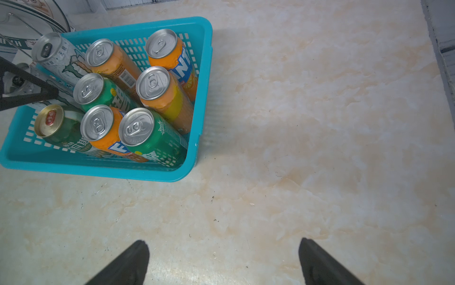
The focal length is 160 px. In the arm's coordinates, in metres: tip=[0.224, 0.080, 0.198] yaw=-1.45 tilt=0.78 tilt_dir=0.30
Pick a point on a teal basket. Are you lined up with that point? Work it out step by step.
Teal basket: pixel (98, 169)
Going straight down, the gripper lands at: (244, 216)
Offset right in the picture ≈ -0.200 m
Offset up in the picture ≈ 0.062 m
Picture right, in the arm's axes = (cos(yaw), sin(yaw)) = (cos(-1.45), sin(-1.45)) = (0.121, -0.993)
Picture up, in the arm's axes = (-sin(yaw), cos(yaw)) = (0.993, 0.121)
Move = offset right × picture right + offset up × picture up = -0.200 × (0.121, -0.993) + 0.062 × (0.993, 0.121) = (0.037, 0.206) m
Goal = tip + move = (0.224, 0.080) + (0.037, 0.206) = (0.261, 0.286) m
Length of the move = √(0.037² + 0.206²) = 0.209 m
Lined up (within 0.02 m)? 0.209 ≥ 0.02, so no
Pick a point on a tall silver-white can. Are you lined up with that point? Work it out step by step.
Tall silver-white can: pixel (46, 47)
Going straight down, the gripper lands at: (244, 216)
Offset right in the picture ≈ -0.293 m
Offset up in the picture ≈ 0.237 m
Picture right, in the arm's axes = (cos(yaw), sin(yaw)) = (cos(-1.45), sin(-1.45)) = (0.121, -0.993)
Picture up, in the arm's axes = (-sin(yaw), cos(yaw)) = (0.993, 0.121)
Move = offset right × picture right + offset up × picture up = -0.293 × (0.121, -0.993) + 0.237 × (0.993, 0.121) = (0.200, 0.320) m
Goal = tip + move = (0.224, 0.080) + (0.200, 0.320) = (0.424, 0.400) m
Length of the move = √(0.200² + 0.320²) = 0.377 m
Lined up (within 0.02 m)? 0.377 ≥ 0.02, so no
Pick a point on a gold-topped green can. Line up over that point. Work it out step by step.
Gold-topped green can: pixel (49, 119)
Going straight down, the gripper lands at: (244, 216)
Offset right in the picture ≈ -0.298 m
Offset up in the picture ≈ 0.137 m
Picture right, in the arm's axes = (cos(yaw), sin(yaw)) = (cos(-1.45), sin(-1.45)) = (0.121, -0.993)
Picture up, in the arm's axes = (-sin(yaw), cos(yaw)) = (0.993, 0.121)
Move = offset right × picture right + offset up × picture up = -0.298 × (0.121, -0.993) + 0.137 × (0.993, 0.121) = (0.100, 0.312) m
Goal = tip + move = (0.224, 0.080) + (0.100, 0.312) = (0.324, 0.392) m
Length of the move = √(0.100² + 0.312²) = 0.328 m
Lined up already (within 0.02 m)? 0.328 ≥ 0.02, so no
